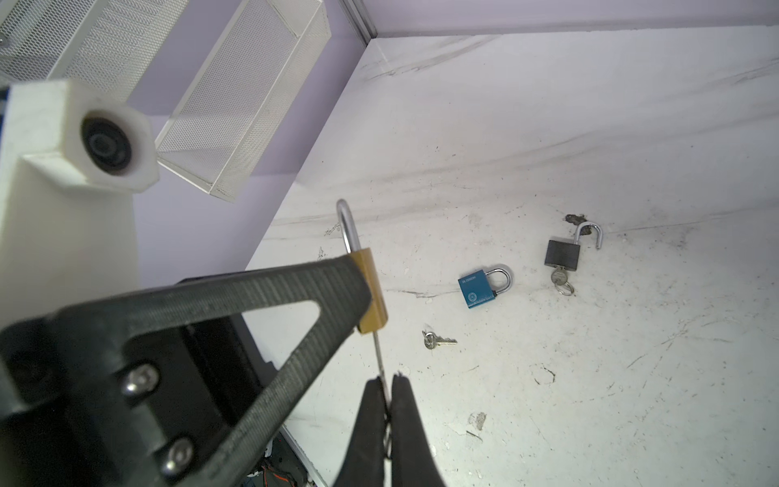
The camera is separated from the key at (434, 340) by 36.3 cm.
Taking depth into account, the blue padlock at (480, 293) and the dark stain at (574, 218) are 14.2 cm apart.
